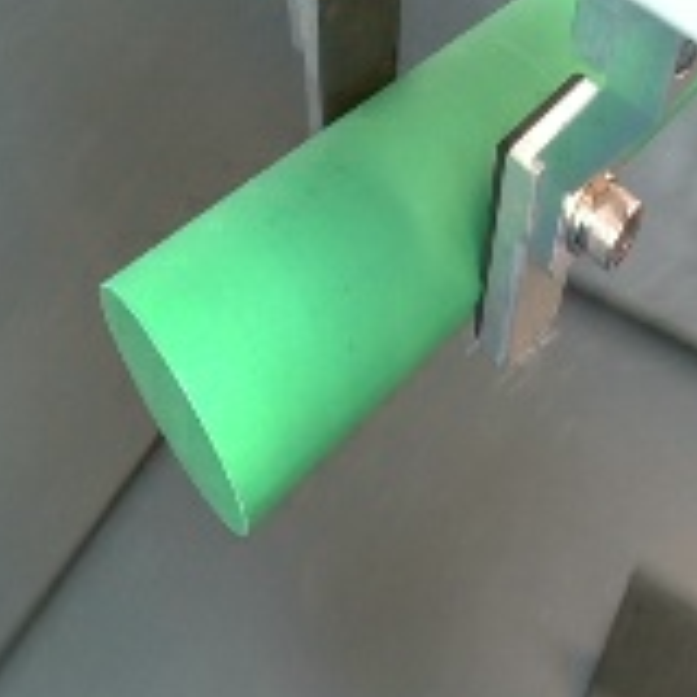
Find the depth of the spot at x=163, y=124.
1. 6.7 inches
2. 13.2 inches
2

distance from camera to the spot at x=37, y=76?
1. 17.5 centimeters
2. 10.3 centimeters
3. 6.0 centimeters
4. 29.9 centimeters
4

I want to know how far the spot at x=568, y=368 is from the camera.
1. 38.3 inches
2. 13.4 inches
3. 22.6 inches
2

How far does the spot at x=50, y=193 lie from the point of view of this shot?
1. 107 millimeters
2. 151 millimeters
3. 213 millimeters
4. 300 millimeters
4

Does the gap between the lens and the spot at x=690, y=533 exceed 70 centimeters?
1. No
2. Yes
1

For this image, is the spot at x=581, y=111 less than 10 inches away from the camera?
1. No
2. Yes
2

